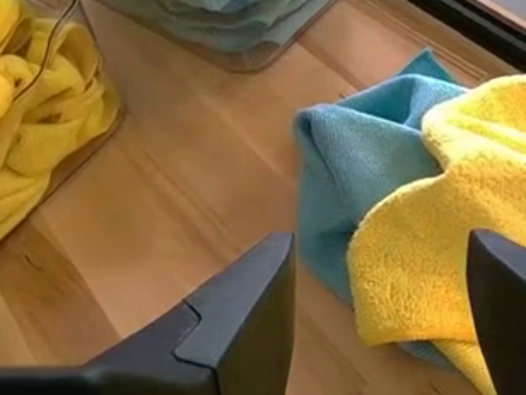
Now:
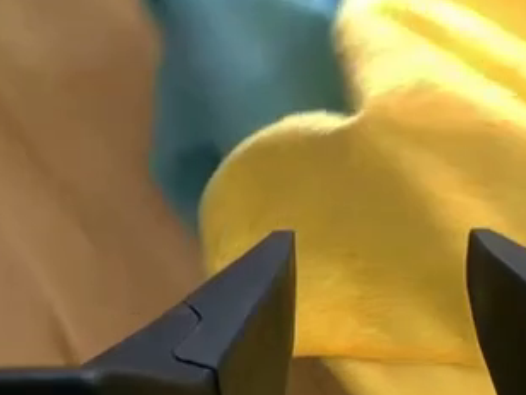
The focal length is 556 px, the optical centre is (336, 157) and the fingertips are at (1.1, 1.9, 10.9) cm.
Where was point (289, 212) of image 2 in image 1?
[410, 243]
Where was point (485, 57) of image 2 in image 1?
[517, 143]
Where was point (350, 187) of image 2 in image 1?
[446, 220]
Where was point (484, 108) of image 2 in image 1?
[522, 163]
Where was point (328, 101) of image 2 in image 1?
[424, 175]
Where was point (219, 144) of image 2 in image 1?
[354, 218]
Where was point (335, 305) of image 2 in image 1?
[443, 304]
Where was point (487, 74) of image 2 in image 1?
[520, 151]
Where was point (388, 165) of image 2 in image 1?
[468, 203]
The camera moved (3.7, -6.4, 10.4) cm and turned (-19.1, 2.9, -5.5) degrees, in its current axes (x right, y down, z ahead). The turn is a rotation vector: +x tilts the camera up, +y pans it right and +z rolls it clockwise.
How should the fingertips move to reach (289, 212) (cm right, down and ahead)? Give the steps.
In image 1: (410, 243)
Lens distortion: small
Corrected for the turn = (410, 243) rotated by (19.1, -2.9, 5.5) degrees = (382, 62)
Disparity in y = 62 - 212 = -150 px
Pixels from centre = 62 - 157 = -95 px
Depth = (focal length · move down - pixels from centre · move ahead) / disparity = (556 · (-6.4) - (-95) · 10.4) / (-150) = (-3558.4 - (-988)) / (-150) = -2570.4 / (-150) = 17.1 cm
Right of the camera = (x - centre x) · depth / focal length = (289 - 336) · 17.1 / 556 = -1.4 cm
Down from the camera = (y - centre y) · depth / focal length = (212 - 157) · 17.1 / 556 = 1.7 cm
Offset = (right, down, depth) - fingertips = (-1.4, 1.7, 17.1) - (1.1, 1.9, 10.9) = (-2.5, -0.2, 6.2) cm
Would the fingertips close on that exact spot? no
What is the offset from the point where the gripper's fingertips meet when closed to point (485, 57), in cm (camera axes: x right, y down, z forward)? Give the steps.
In image 1: (517, 143)
Lens distortion: small
Corrected for the turn = (517, 143) rotated by (19.1, -2.9, 5.5) degrees = (506, -32)
Disparity in y = -32 - 57 = -89 px
Pixels from centre = -32 - 157 = -189 px
Depth = (focal length · move down - pixels from centre · move ahead) / disparity = (556 · (-6.4) - (-189) · 10.4) / (-89) = (-3558.4 - (-1965.6)) / (-89) = -1592.8 / (-89) = 17.9 cm
Right of the camera = (x - centre x) · depth / focal length = (485 - 336) · 17.9 / 556 = 4.8 cm
Down from the camera = (y - centre y) · depth / focal length = (57 - 157) · 17.9 / 556 = -3.2 cm
Offset = (right, down, depth) - fingertips = (4.8, -3.2, 17.9) - (1.1, 1.9, 10.9) = (3.7, -5.1, 7.0) cm
Would the fingertips close on that exact spot? no
